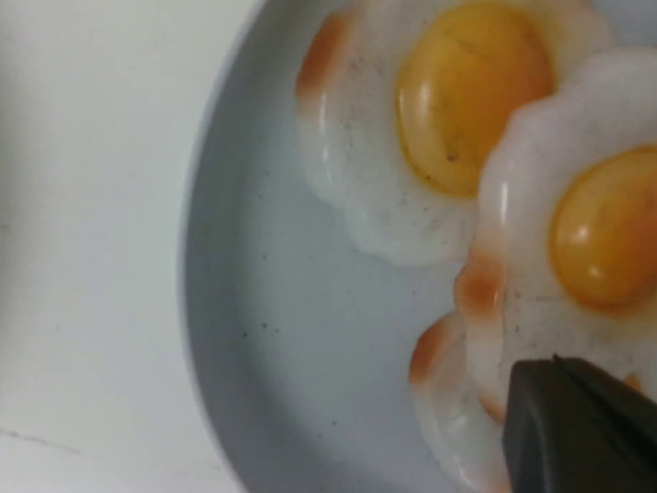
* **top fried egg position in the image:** (606, 225)
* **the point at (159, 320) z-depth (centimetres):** 14.2
